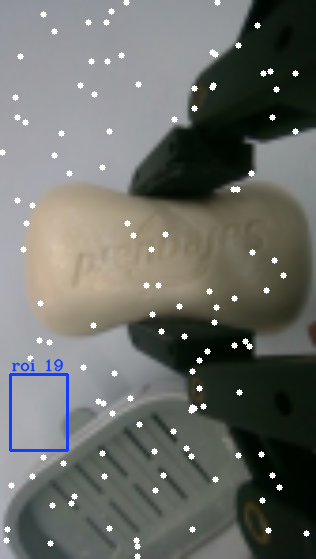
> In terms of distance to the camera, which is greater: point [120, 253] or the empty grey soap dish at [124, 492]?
empty grey soap dish at [124, 492]
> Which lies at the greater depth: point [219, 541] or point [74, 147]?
point [74, 147]
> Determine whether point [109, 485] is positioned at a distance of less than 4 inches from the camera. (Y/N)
N
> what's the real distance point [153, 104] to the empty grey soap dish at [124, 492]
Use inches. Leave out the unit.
10
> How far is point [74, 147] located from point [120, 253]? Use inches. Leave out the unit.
7
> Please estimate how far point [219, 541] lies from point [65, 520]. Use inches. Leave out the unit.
3
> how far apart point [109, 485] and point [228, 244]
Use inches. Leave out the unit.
6
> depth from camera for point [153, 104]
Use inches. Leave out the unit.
8
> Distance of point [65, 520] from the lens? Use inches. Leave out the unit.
6
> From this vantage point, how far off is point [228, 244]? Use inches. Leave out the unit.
3
